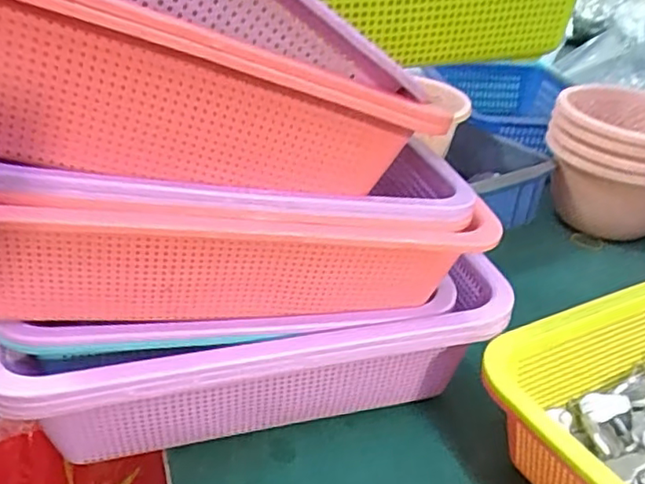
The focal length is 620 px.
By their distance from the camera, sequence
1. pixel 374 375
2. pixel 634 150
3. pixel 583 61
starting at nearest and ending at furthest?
pixel 374 375 → pixel 634 150 → pixel 583 61

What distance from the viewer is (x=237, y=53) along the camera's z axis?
24.5cm

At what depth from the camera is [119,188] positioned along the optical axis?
0.274 metres

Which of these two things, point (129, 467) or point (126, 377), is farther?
point (129, 467)

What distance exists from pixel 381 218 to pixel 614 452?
204 mm

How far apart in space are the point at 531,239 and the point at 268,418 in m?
0.383

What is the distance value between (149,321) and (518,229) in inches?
17.60

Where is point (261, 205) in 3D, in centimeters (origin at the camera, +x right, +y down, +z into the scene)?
(-2.9, -1.7, 29.2)

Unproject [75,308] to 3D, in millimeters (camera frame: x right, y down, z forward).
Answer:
(-125, 33, 315)

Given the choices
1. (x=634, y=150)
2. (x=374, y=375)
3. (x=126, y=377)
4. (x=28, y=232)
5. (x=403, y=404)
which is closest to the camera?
(x=28, y=232)

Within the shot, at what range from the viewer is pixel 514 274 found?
572mm

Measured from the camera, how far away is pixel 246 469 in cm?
36.8

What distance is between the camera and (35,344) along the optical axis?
31.8 centimetres

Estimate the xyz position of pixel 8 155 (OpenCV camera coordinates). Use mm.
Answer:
(-135, -37, 268)

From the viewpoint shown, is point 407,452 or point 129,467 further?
point 129,467

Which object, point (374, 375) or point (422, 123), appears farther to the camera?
point (374, 375)

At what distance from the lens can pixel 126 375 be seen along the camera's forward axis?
30.7cm

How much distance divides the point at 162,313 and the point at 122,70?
129 millimetres

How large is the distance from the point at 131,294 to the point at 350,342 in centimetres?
11.7

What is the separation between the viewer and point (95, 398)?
304 mm

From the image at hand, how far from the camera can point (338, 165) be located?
310mm

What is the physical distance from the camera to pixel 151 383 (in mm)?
309

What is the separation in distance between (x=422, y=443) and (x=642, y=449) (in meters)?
0.127
